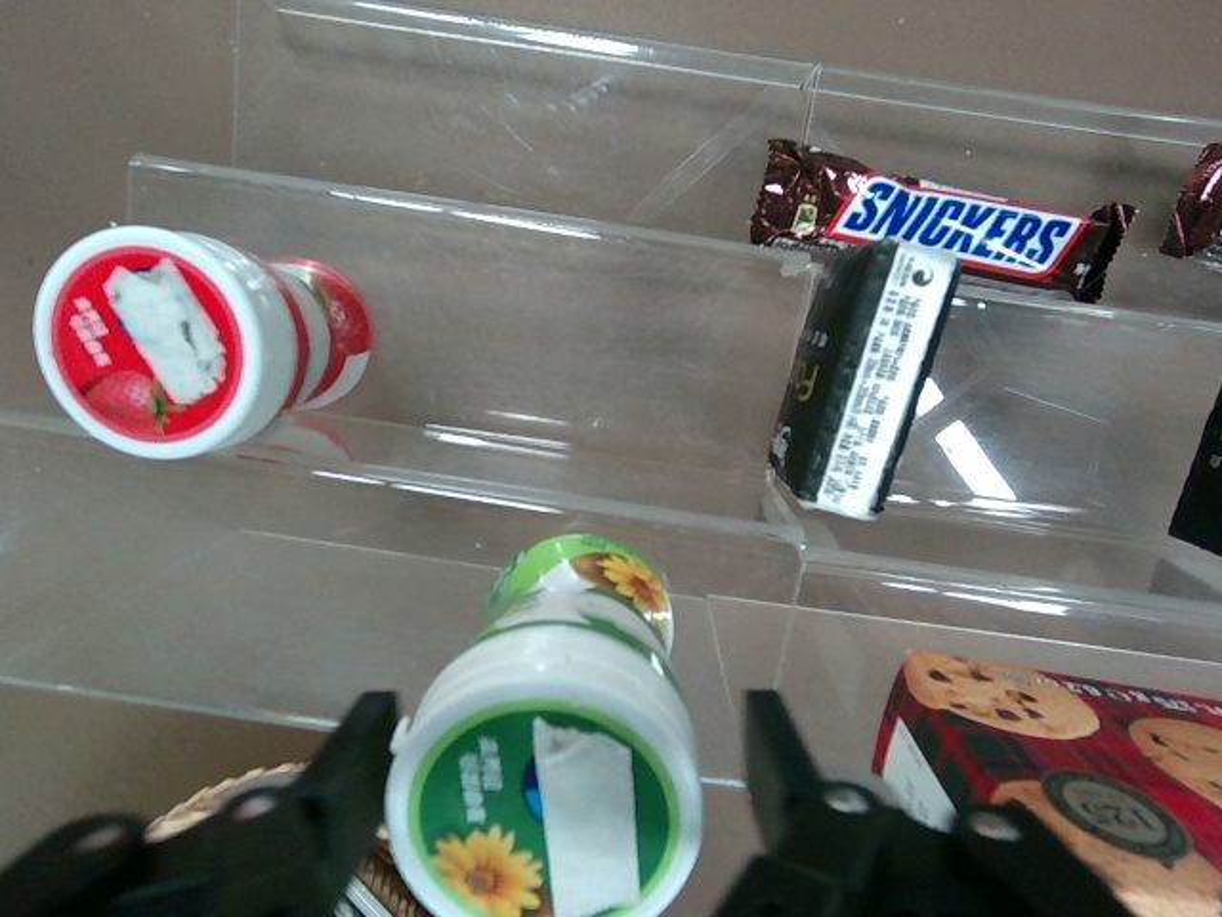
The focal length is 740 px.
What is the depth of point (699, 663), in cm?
21.3
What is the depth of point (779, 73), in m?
0.315
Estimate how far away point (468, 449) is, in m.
0.315
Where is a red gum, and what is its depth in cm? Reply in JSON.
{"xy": [182, 344], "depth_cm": 17.2}
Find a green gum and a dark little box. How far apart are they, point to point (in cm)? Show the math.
Green gum: pixel (548, 765), depth ≈ 12.0 cm
Dark little box: pixel (865, 375), depth ≈ 19.8 cm
Gap in the image plane ≈ 10.7 cm
Depth gap = 19.8 − 12.0 = 7.8 cm
Straight-line distance = √(gap in the image plane² + depth gap²) = √(10.7² + 7.8²) = 13.2 cm
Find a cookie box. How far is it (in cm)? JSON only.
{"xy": [1043, 738], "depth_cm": 16.6}
